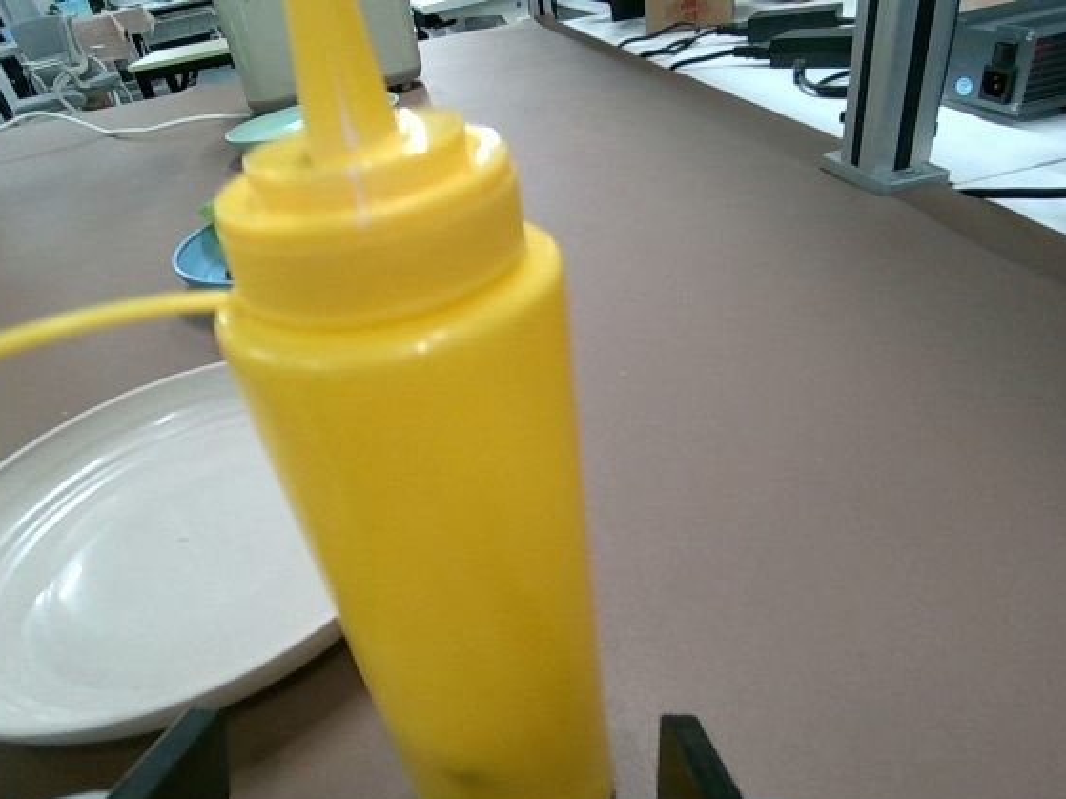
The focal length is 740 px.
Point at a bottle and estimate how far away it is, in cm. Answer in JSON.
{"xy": [393, 338], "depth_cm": 8.4}
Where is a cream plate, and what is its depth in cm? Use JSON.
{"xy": [123, 576], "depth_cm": 26.4}
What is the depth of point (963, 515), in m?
0.231
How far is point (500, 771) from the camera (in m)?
0.138
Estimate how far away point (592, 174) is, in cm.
57.6
